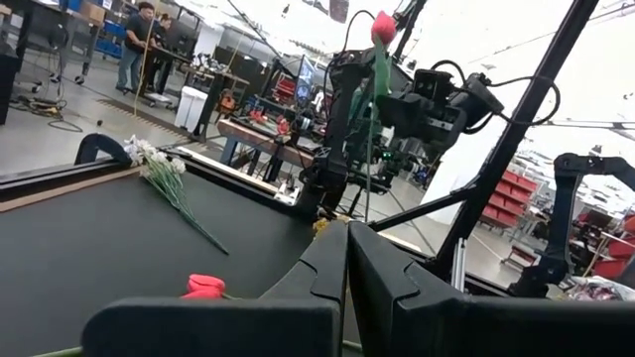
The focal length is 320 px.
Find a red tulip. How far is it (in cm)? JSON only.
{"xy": [384, 29], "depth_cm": 42.2}
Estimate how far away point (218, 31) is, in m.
4.825
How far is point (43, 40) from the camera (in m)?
3.654
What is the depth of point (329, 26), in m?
4.601
